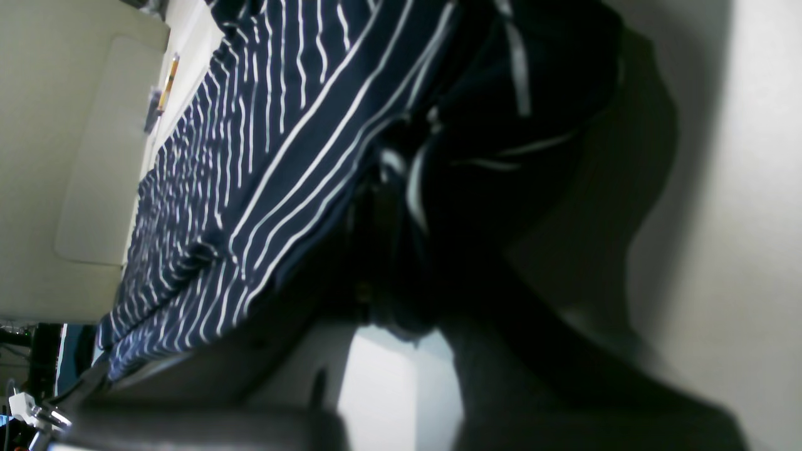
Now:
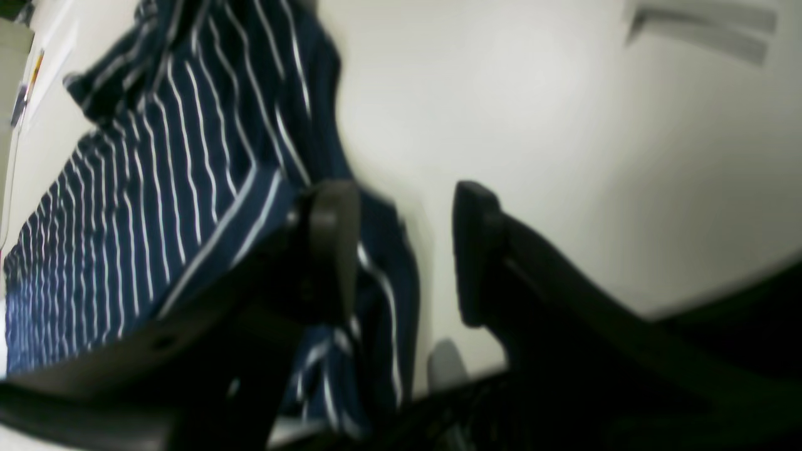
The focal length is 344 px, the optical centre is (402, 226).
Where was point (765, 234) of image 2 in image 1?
out of view
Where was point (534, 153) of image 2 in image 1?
out of view
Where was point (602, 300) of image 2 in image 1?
on the gripper
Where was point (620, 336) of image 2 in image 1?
on the gripper
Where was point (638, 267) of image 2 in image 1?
out of view
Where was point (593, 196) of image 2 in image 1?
out of view
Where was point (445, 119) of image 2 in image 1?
out of view
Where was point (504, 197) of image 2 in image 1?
out of view
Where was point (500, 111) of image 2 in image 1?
out of view
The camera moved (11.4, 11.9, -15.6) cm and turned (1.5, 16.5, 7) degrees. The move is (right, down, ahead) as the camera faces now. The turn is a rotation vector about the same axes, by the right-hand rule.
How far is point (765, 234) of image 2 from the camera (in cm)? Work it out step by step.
In image 1: out of view, so can't triangulate
Depth by eye ≈ 12.2 cm
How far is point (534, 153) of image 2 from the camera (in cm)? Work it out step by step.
In image 1: out of view, so can't triangulate
Depth by eye ≈ 16.6 cm
